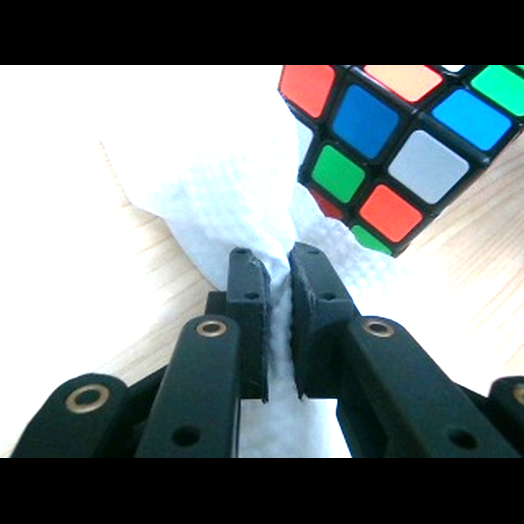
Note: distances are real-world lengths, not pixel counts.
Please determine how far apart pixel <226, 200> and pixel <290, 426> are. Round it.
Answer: approx 5 cm
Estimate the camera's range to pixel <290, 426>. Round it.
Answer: Depth: 8 cm.
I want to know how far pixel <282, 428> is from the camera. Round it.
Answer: The depth is 8 cm.
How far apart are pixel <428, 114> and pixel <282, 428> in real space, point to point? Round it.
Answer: Approximately 8 cm.
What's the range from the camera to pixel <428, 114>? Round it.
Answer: That's 8 cm.
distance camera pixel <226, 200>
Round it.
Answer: Pixel <226, 200> sits about 7 cm away.
